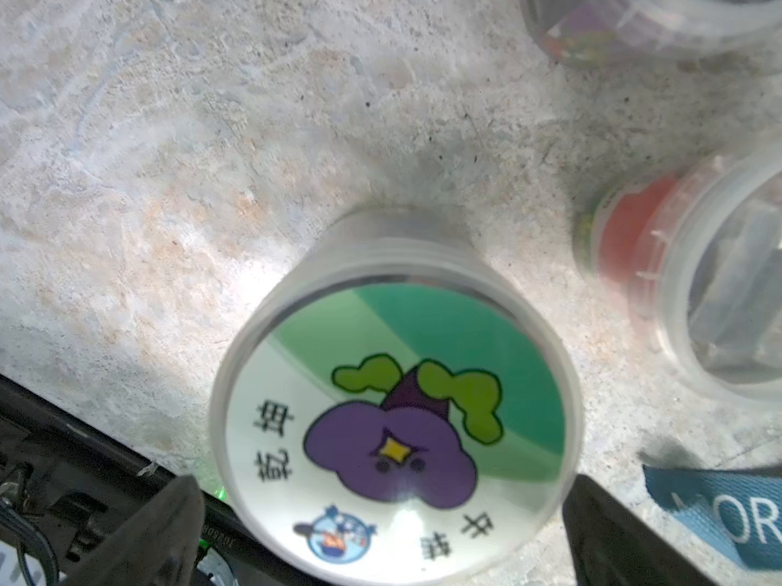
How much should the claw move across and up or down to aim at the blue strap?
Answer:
Right by 19.0cm, down by 8.6cm
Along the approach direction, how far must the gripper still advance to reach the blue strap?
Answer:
Approximately 4.3cm
